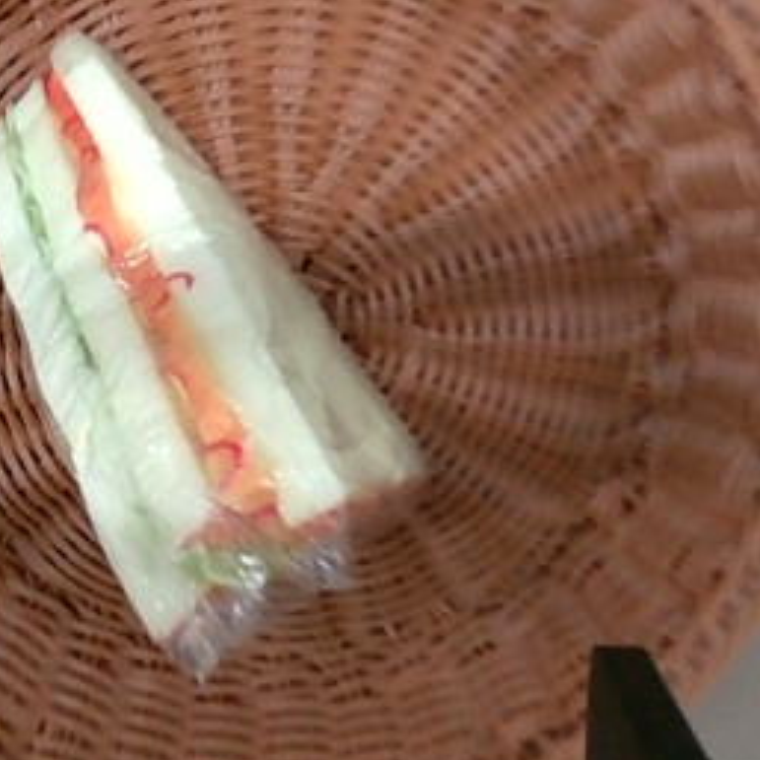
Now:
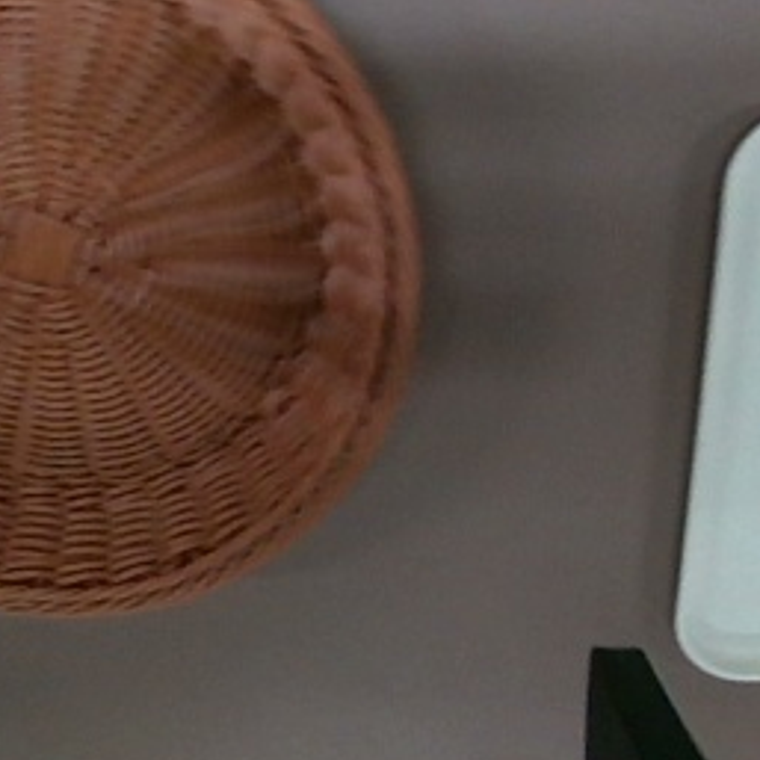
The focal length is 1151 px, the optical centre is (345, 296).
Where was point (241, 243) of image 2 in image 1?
[548, 272]
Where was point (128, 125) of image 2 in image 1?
[378, 121]
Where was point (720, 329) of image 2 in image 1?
out of view
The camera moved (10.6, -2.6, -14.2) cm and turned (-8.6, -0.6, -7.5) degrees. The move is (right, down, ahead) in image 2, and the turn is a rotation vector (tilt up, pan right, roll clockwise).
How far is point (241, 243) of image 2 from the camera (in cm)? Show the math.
In image 1: (548, 272)
Lens distortion: small
Corrected for the turn = (548, 272) rotated by (8.6, 0.6, 7.5) degrees = (576, 126)
Shift in x = 576 - 241 = 335 px
Pixels from centre = 576 - 345 = 231 px
Depth = (focal length * move right - pixels from centre * move ahead) / shift = (1151 * 10.6 - 231 * (-14.2)) / 335 = (12200.6 - (-3280.2)) / 335 = 15480.8 / 335 = 46.2 cm
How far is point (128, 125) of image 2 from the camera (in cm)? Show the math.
In image 1: (378, 121)
Lens distortion: small
Corrected for the turn = (378, 121) rotated by (8.6, 0.6, 7.5) degrees = (426, -54)
Shift in x = 426 - 128 = 298 px
Pixels from centre = 426 - 345 = 81 px
Depth = (focal length * move right - pixels from centre * move ahead) / shift = (1151 * 10.6 - 81 * (-14.2)) / 298 = (12200.6 - (-1150.2)) / 298 = 13350.8 / 298 = 44.8 cm
